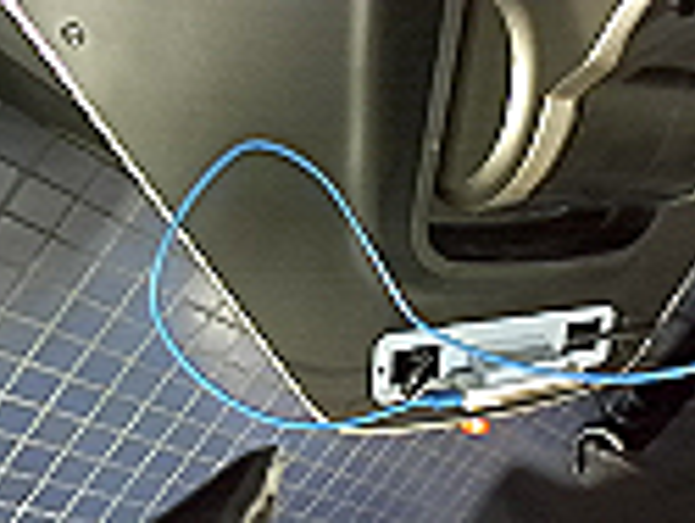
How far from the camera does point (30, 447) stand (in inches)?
23.76

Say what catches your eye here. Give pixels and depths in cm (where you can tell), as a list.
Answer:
- blue cable [158, 280]
- dark blue tiled floor [41, 375]: 58.5 cm

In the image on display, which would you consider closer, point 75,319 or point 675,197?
point 675,197

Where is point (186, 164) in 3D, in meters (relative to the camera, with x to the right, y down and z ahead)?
(-0.084, -0.051, 0.259)

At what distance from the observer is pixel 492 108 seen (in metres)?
0.24

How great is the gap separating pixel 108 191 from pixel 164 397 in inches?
11.06

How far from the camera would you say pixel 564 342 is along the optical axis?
15.62 inches

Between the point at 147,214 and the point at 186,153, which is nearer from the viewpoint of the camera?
the point at 186,153

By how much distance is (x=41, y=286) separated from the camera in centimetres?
55.3

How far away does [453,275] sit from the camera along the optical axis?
1.025 ft

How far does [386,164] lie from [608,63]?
12.5 centimetres

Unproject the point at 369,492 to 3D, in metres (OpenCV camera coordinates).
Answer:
(0.039, 0.409, 0.865)

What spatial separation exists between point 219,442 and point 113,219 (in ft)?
1.15

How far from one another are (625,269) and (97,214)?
527 millimetres

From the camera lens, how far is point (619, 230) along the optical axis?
14.91 inches

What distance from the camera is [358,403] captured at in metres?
0.34

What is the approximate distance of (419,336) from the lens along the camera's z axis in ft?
1.13

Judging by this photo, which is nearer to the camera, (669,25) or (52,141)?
(669,25)
